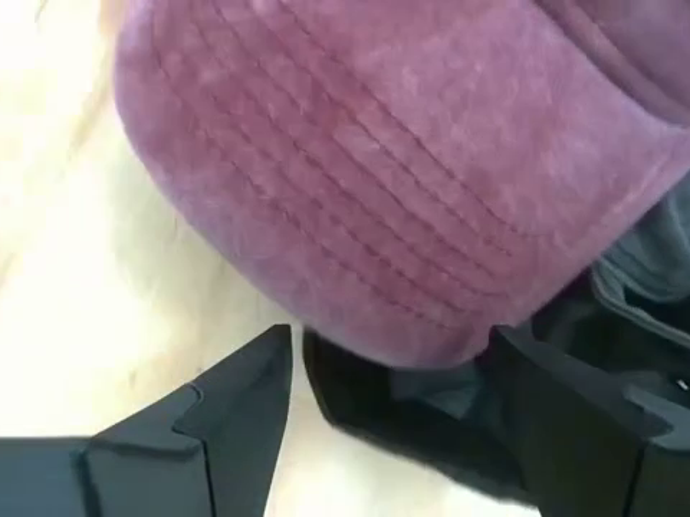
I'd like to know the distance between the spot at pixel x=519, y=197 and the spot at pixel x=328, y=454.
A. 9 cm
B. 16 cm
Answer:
A. 9 cm
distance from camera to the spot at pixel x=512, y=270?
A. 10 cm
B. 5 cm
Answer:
A. 10 cm
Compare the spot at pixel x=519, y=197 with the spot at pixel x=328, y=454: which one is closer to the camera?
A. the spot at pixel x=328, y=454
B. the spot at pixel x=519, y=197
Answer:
B. the spot at pixel x=519, y=197
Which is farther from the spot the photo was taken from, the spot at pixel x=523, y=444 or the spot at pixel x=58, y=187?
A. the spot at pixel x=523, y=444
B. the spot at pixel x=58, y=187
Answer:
B. the spot at pixel x=58, y=187
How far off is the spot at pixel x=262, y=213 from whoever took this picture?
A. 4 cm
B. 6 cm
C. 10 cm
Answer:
C. 10 cm
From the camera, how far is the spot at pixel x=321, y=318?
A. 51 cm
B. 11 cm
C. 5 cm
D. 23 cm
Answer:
B. 11 cm
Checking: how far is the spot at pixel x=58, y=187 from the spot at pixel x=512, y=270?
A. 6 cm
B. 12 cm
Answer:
B. 12 cm
